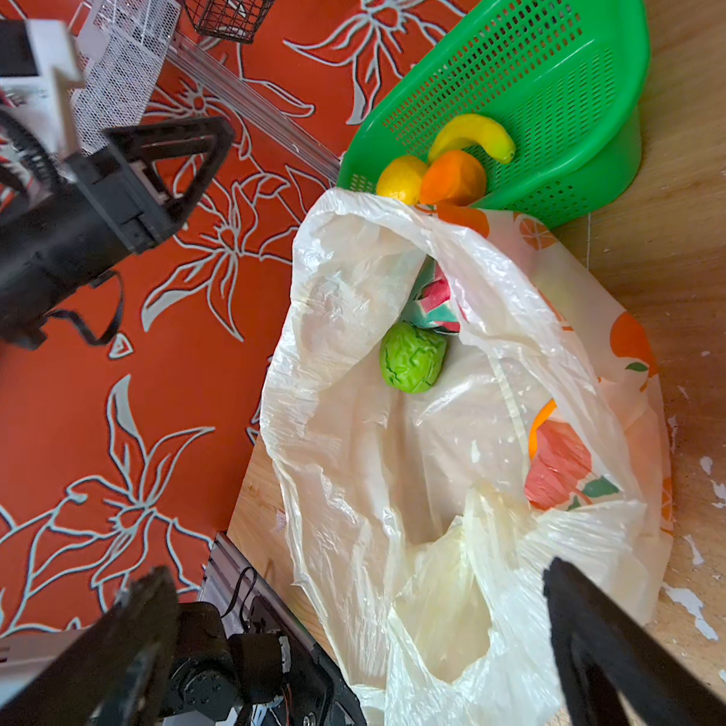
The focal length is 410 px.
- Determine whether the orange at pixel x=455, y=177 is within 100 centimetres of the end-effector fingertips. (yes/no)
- Yes
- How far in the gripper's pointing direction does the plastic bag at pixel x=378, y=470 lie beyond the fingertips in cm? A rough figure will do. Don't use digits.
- Twenty-three centimetres
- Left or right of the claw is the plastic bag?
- Right
